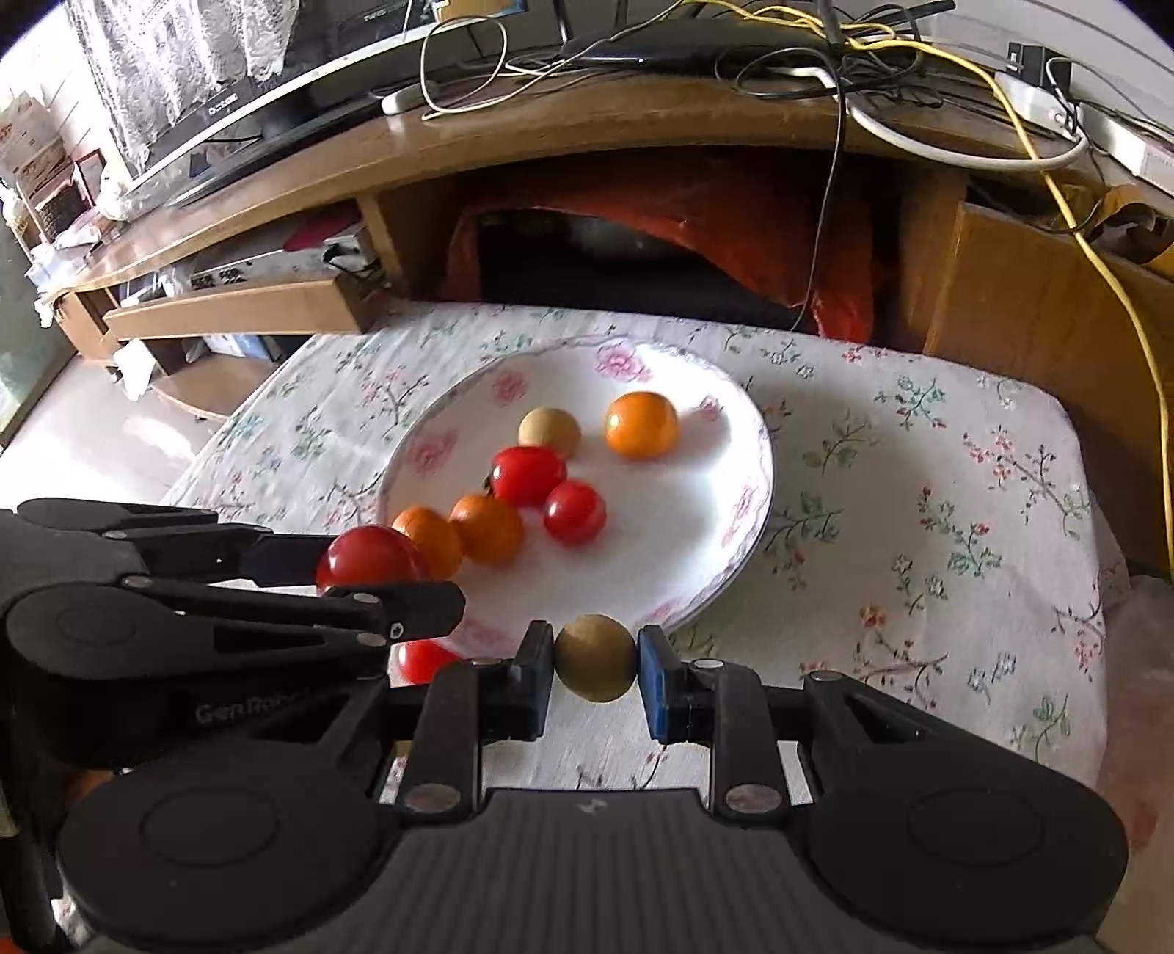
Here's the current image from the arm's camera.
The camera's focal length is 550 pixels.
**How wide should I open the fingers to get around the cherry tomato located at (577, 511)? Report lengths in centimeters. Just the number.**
2.7

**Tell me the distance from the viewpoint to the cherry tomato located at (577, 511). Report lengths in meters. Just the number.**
0.229

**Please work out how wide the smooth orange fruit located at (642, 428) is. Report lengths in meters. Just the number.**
0.035

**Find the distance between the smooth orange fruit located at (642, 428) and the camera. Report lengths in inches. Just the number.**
9.7

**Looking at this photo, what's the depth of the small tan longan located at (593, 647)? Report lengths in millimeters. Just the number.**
135

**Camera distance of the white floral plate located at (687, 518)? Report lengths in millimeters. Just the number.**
238

